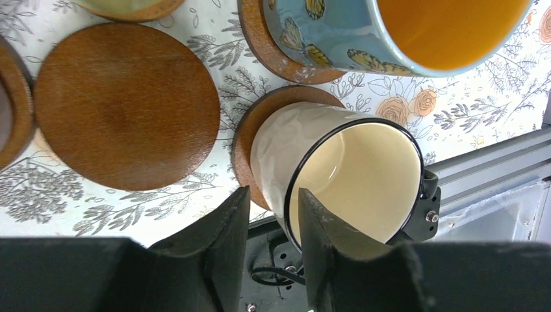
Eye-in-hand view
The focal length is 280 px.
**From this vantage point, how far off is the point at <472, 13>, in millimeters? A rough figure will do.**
About 124 mm from the camera.

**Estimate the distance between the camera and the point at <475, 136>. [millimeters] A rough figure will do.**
It's roughly 313 mm from the lens.

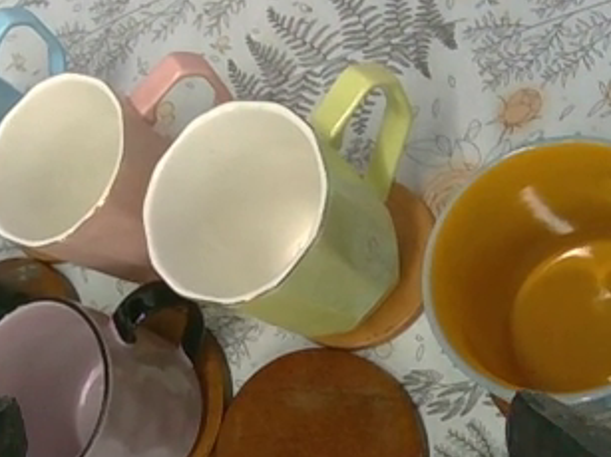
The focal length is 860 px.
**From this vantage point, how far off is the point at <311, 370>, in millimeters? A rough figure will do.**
About 421 mm from the camera.

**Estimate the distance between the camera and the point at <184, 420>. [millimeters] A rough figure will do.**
It's roughly 419 mm from the lens.

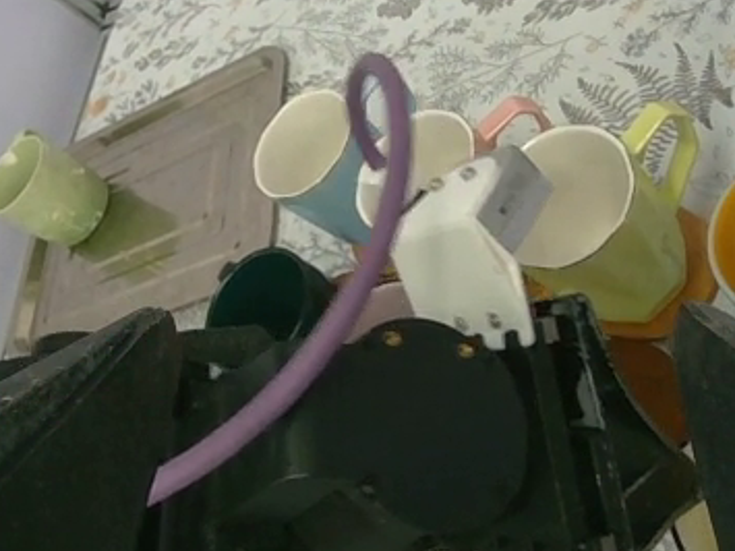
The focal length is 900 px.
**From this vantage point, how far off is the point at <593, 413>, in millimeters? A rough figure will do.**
About 321 mm from the camera.

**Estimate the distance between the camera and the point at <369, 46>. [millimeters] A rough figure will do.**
It's roughly 787 mm from the lens.

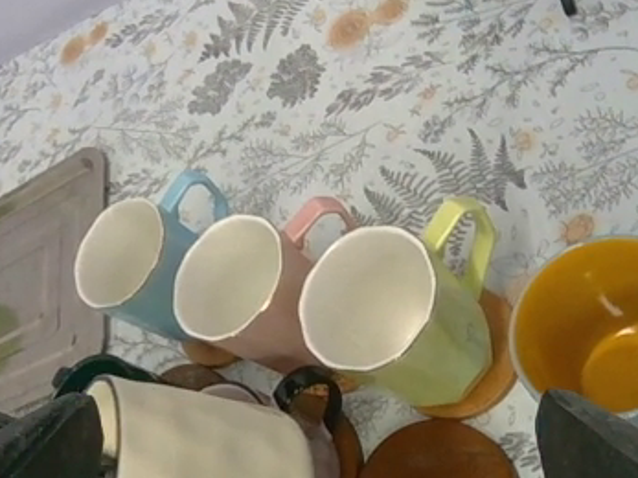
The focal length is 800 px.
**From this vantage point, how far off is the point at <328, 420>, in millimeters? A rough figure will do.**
About 507 mm from the camera.

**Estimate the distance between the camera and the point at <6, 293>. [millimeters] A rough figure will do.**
It's roughly 808 mm from the lens.

